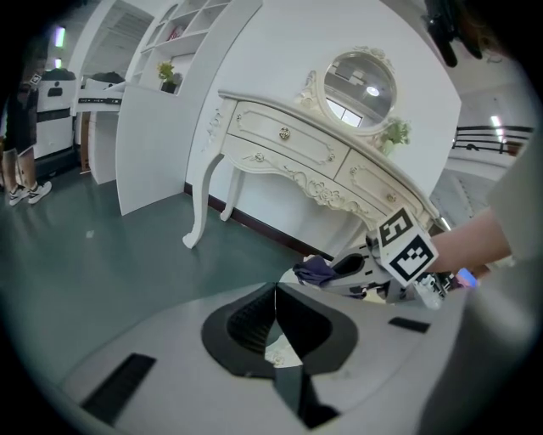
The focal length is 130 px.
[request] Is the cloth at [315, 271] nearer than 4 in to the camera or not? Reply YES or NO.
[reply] NO
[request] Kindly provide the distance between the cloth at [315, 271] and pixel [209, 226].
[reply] ~32.5 in
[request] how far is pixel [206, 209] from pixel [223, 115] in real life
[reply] ~16.3 in
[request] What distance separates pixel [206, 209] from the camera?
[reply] ~22.9 in
